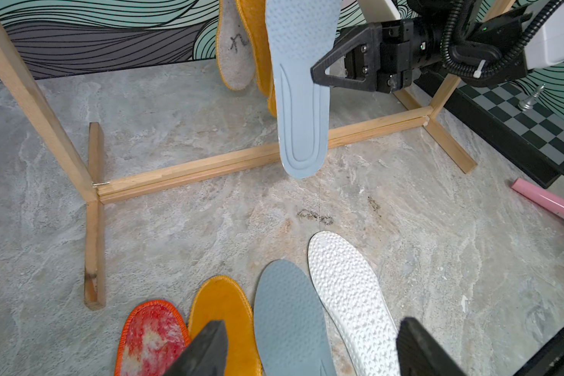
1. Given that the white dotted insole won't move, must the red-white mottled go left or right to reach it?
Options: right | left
right
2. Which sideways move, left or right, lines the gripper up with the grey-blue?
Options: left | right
left
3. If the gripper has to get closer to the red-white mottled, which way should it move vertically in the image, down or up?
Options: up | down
down
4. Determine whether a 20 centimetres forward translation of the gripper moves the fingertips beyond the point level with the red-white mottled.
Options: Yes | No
Yes
